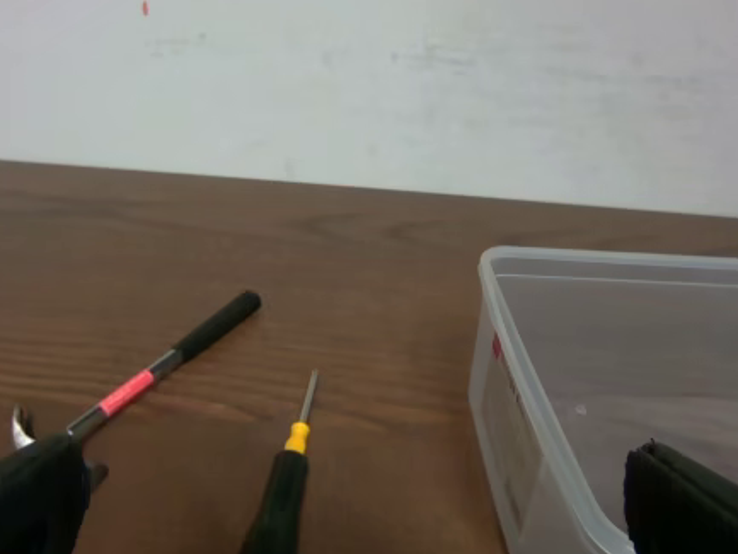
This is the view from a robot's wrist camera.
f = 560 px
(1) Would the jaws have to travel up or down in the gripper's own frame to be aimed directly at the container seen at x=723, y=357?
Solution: down
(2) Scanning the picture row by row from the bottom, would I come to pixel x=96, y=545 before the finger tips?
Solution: yes
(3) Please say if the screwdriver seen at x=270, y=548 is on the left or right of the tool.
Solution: left
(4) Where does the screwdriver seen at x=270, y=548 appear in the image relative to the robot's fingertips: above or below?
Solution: below
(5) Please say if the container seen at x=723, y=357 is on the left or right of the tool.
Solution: right
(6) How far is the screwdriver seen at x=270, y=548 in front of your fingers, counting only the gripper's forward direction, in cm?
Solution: 9.6
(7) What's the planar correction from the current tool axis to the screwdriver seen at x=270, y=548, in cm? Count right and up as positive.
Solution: -3.9, -14.6
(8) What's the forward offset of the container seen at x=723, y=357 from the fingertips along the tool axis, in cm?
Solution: 22.7
